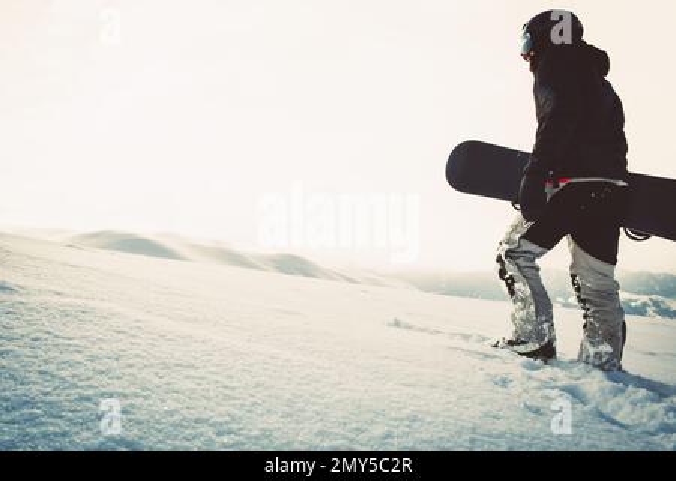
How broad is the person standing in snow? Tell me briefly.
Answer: The person standing in snow: about 0.52 metres.
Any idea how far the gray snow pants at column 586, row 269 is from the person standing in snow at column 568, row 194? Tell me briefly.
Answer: About 0.38 metres.
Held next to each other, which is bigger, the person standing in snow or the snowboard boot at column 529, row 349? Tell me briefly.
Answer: The person standing in snow, at its longest.
